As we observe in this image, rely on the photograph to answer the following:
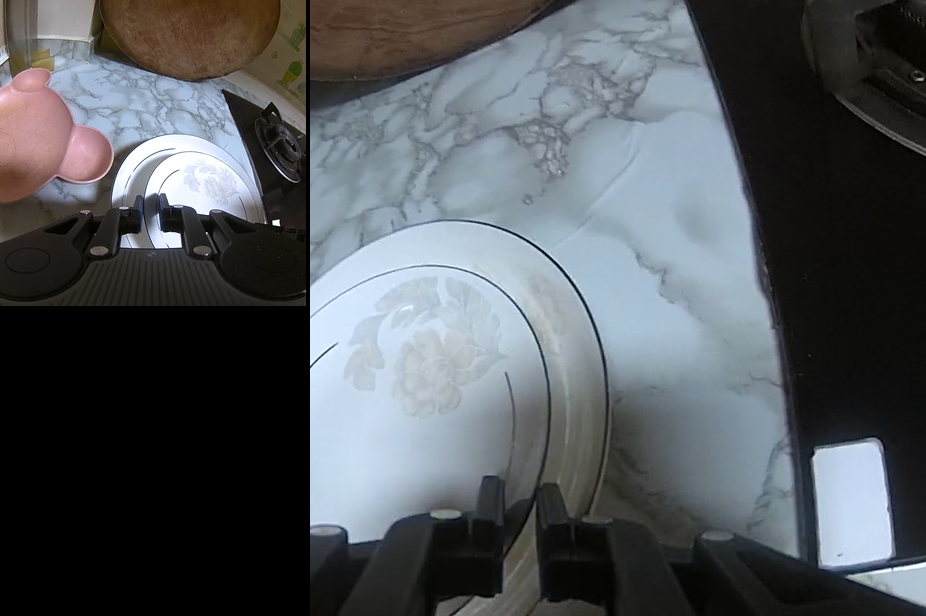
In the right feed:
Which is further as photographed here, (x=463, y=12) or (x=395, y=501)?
(x=463, y=12)

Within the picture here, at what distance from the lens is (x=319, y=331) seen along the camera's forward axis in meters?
0.24

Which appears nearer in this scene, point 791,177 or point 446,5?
point 791,177

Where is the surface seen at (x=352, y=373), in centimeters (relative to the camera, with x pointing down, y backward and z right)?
(2.8, -22.9, -11.8)

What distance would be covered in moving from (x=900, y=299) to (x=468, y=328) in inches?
6.63

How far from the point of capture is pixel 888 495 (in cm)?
15.4

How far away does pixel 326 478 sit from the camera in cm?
19.5

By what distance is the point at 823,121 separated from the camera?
0.24 metres

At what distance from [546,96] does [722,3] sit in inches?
5.14

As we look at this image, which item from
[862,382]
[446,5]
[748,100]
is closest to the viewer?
[862,382]

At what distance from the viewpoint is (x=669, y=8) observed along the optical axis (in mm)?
341

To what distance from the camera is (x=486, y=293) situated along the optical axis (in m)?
0.21

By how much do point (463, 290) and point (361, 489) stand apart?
0.09m

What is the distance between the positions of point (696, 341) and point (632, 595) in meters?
0.15

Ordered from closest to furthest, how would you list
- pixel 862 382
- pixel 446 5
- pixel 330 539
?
pixel 330 539
pixel 862 382
pixel 446 5

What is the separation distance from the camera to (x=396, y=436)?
21.1cm

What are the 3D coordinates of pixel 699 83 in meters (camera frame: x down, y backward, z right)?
(-0.124, -0.290, 0.048)

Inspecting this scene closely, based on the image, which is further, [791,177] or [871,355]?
[791,177]

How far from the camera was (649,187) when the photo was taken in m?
0.26

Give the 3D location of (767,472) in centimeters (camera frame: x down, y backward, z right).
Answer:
(5.3, -17.9, 5.2)

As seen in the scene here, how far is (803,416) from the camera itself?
0.18m

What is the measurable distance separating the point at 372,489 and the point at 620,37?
304mm

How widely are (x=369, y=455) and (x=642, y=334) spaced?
0.400 ft
